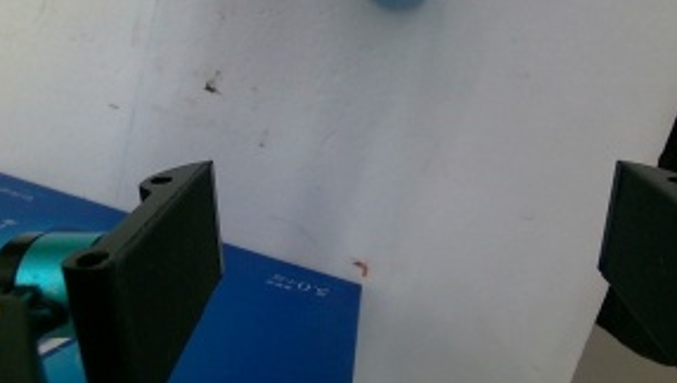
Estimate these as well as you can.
Q1. Looking at this photo, would you say point (x=110, y=114) is nearer to the camera than point (x=294, y=346)?
A1. no

Q2. How far is point (x=611, y=50) from me, looking through this camera? Give it in inches. Reply in plain English.
A2. The depth of point (x=611, y=50) is 10.8 inches.

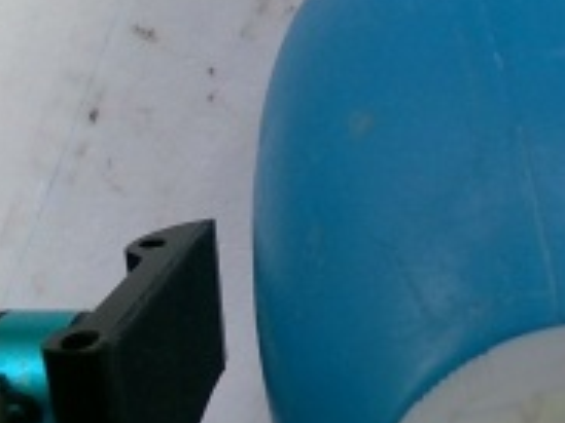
Q3. How far is point (x=208, y=162) from me, looking through this camera? Give it in inches. Reply in plain English.
A3. The depth of point (x=208, y=162) is 8.9 inches.

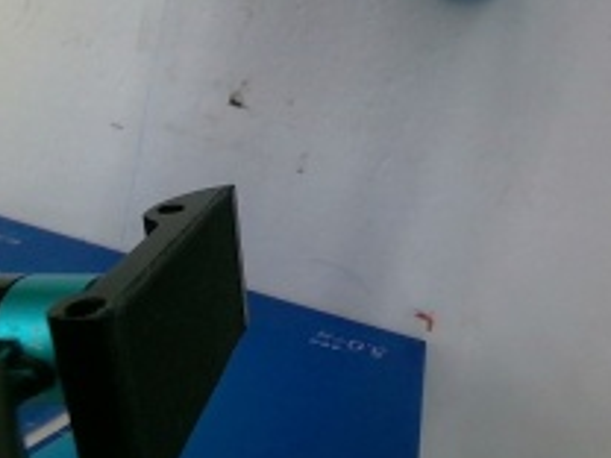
Q4. How far is point (x=304, y=42) from me, looking through this camera? Give it in inches. Reply in plain English.
A4. The depth of point (x=304, y=42) is 11.4 inches.

